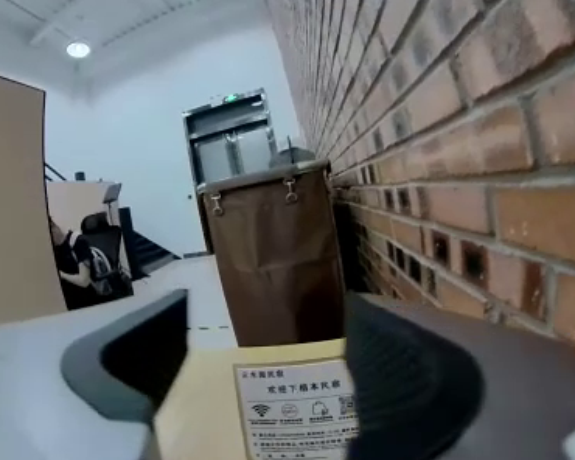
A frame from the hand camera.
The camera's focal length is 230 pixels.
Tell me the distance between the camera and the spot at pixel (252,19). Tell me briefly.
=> Around 3.79 m.
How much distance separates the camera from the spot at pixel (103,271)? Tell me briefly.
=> It's 1.59 m away.
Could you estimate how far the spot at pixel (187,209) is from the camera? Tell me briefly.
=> Close to 4.78 m.
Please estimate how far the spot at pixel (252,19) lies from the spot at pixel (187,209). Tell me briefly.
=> Straight line: 4.50 m.
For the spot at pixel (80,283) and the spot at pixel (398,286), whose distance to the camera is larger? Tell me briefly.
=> The spot at pixel (80,283) is more distant.
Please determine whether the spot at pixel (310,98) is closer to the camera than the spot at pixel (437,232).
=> no
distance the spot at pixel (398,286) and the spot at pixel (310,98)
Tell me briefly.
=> I get 1.27 m.
